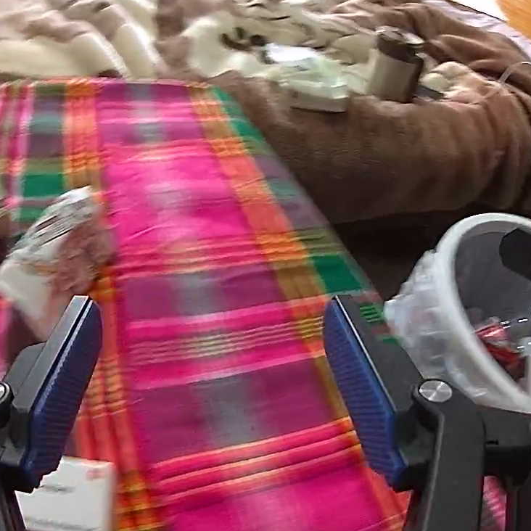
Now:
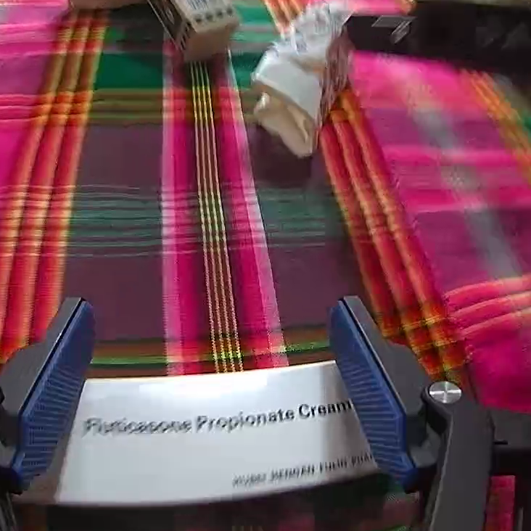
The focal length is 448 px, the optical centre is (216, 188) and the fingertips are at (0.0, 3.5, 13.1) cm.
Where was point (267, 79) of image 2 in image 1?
[2, 282]
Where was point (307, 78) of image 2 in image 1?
[36, 278]
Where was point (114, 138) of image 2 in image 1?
out of view
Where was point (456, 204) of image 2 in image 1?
[190, 376]
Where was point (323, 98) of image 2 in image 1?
[65, 286]
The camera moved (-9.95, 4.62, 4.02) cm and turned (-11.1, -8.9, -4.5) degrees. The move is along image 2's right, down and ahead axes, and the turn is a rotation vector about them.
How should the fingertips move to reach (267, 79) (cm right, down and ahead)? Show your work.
Same point in image 1: (2, 282)
Lens distortion: too large to triangulate
Depth by eye ≈ 18.5 cm
Right of the camera = (x − centre x) × depth / focal length = (267 − 216) × 18.5 / 448 = 2.1 cm
Down from the camera = (y − centre y) × depth / focal length = (79 − 188) × 18.5 / 448 = -4.5 cm
Offset = (right, down, depth) − fingertips = (2.1, -4.5, 18.5) − (0.0, 3.5, 13.1) = (2.1, -8.0, 5.4) cm
If I closed now, would that point be between the fingertips? no
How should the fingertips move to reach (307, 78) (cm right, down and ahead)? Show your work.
Same point in image 1: (36, 278)
Lens distortion: too large to triangulate
Depth by eye ≈ 18.6 cm
Right of the camera ≈ 3.9 cm
Down from the camera ≈ -4.7 cm
Offset = (right, down, depth) − fingertips = (3.9, -4.7, 18.6) − (0.0, 3.5, 13.1) = (3.9, -8.2, 5.5) cm
If I closed now, would that point be between the fingertips? no
